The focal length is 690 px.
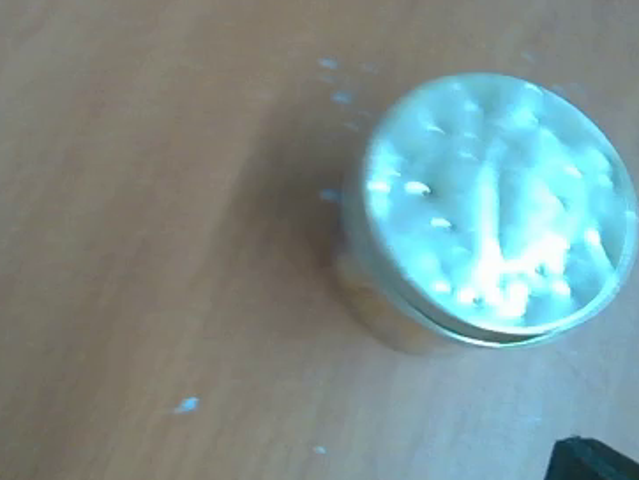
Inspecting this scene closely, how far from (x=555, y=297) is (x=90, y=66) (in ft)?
0.623

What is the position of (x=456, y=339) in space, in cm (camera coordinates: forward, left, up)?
(20.3, -3.9, -2.9)

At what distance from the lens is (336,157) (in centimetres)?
27.5

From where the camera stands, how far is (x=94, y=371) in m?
0.241

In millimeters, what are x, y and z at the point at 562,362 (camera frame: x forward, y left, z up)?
(270, -91, -46)

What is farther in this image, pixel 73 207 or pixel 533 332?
pixel 73 207

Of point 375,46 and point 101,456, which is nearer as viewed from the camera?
point 101,456

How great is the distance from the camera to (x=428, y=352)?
26.3cm

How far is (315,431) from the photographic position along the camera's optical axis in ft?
0.818

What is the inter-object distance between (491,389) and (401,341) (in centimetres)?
3.8

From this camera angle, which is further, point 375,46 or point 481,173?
point 375,46

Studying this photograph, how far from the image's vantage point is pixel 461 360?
0.264m

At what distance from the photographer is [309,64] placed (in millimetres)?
282

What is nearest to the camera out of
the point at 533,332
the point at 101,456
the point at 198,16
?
the point at 533,332

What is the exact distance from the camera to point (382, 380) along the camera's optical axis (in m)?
0.257

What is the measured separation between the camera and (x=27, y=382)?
0.776 feet

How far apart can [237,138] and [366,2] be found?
0.082 meters

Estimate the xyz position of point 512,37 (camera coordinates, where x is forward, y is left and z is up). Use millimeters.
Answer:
(299, -81, 85)

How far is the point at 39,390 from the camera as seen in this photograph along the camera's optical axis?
9.32 inches

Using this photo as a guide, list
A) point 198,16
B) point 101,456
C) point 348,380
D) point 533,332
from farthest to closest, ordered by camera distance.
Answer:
point 198,16 > point 348,380 > point 101,456 > point 533,332

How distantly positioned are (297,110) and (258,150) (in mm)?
24

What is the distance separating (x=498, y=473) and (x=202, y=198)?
14.9cm

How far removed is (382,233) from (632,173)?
148 millimetres
